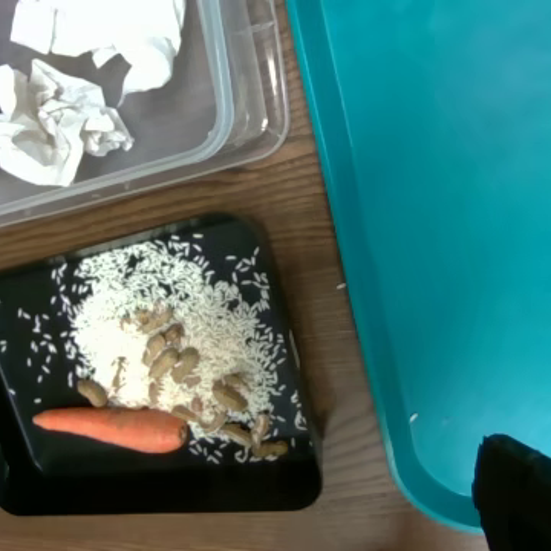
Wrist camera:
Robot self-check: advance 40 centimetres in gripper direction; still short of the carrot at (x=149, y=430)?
No.
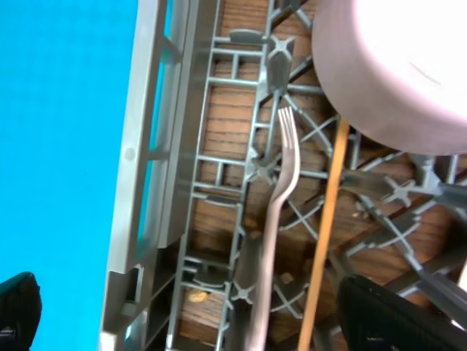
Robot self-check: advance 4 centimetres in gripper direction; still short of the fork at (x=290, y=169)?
Yes.
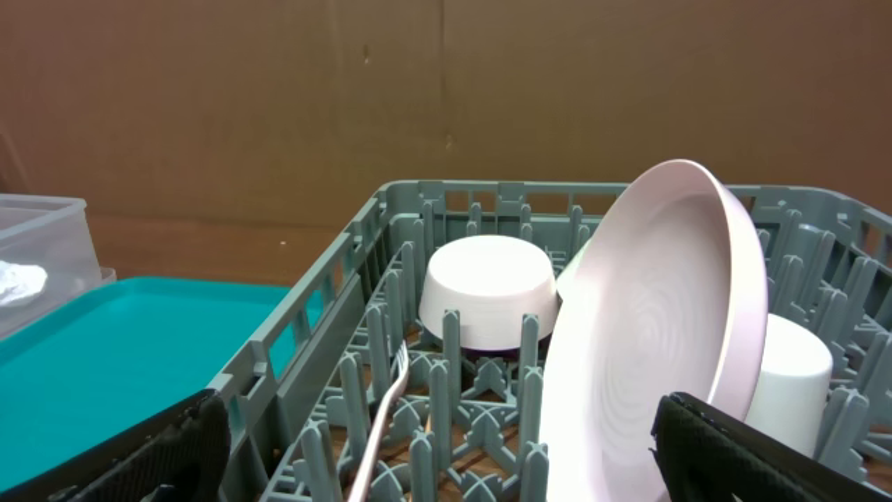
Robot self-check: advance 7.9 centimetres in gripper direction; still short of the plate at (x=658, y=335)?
Yes.
